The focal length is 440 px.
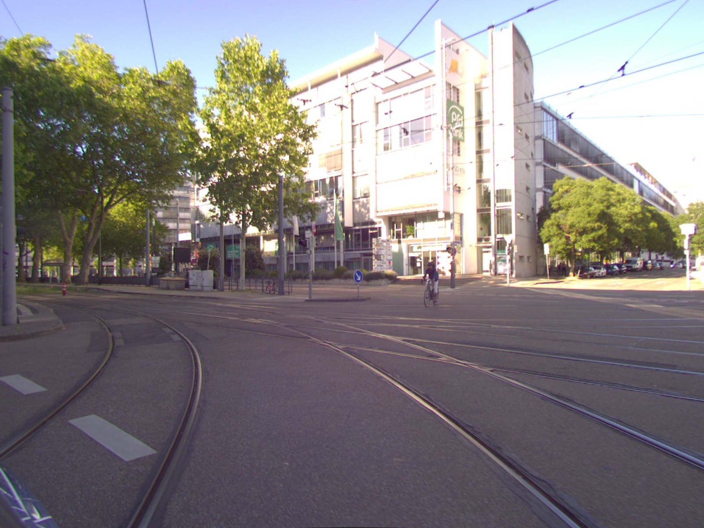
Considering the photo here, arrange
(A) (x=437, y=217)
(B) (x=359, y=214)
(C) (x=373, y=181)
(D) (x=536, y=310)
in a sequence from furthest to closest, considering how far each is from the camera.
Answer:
(B) (x=359, y=214)
(C) (x=373, y=181)
(A) (x=437, y=217)
(D) (x=536, y=310)

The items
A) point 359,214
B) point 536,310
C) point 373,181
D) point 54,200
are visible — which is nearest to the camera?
point 536,310

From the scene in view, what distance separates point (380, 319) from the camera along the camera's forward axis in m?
15.3

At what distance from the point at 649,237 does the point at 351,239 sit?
149 feet

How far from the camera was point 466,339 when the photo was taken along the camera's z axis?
34.7 feet

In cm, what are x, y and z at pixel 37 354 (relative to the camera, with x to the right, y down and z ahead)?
(-654, 184, 919)

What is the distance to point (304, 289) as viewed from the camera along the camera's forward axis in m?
46.1

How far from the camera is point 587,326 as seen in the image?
1255 centimetres

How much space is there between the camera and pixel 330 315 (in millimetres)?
17517

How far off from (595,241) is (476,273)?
1202 cm

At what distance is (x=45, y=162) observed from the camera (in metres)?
32.8

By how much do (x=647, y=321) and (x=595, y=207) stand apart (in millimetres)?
34163

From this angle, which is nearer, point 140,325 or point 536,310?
point 140,325

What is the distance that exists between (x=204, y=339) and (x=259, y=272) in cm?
4404

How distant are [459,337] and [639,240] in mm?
54651

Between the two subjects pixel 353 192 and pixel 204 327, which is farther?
pixel 353 192

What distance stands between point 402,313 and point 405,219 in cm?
2986

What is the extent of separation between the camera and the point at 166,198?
4913 cm

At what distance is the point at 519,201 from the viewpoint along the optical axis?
4493 centimetres

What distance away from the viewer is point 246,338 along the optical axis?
11.2m

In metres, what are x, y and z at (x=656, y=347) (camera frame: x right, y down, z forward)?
(6.21, 1.65, 8.91)

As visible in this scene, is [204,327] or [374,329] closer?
[374,329]

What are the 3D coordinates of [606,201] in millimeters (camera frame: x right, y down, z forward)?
(26515, -6286, 45507)
